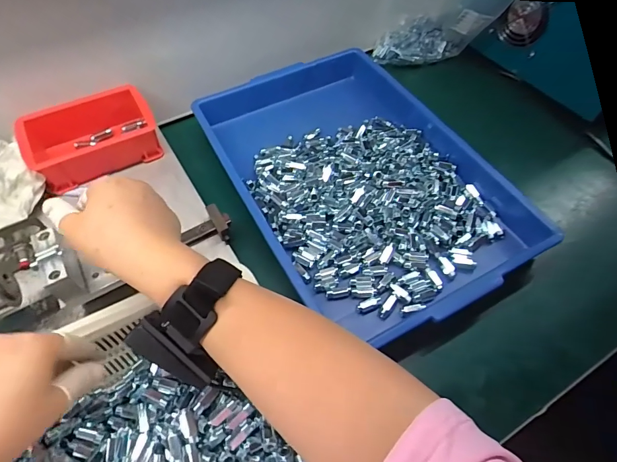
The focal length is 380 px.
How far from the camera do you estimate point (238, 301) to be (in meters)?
0.265

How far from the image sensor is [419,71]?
0.687 metres

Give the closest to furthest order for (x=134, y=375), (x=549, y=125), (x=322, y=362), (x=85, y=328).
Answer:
(x=322, y=362) < (x=85, y=328) < (x=134, y=375) < (x=549, y=125)

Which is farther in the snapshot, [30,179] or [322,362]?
[30,179]

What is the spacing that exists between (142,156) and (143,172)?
0.022m

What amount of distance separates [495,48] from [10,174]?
713 mm

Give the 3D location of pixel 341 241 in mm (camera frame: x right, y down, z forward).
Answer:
(40, 12, 454)

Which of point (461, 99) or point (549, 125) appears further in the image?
point (461, 99)

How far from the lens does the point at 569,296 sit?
1.735 ft

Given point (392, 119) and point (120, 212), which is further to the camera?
point (392, 119)

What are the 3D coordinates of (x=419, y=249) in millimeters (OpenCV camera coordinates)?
(129, 22, 441)

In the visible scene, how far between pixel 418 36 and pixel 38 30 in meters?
0.566

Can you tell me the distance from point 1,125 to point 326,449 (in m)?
0.529

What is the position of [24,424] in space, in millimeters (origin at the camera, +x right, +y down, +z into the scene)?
(-169, 115, 226)

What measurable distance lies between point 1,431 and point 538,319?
0.621 meters

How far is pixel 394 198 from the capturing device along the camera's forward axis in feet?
1.554

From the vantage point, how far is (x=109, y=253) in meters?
0.269

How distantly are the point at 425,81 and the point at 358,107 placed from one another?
0.161 metres

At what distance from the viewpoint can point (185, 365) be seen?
288mm

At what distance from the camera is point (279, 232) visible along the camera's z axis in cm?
46.0

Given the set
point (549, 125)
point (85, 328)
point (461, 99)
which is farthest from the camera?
point (461, 99)

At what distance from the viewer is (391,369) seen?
0.869 feet

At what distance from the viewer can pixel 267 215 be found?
462mm
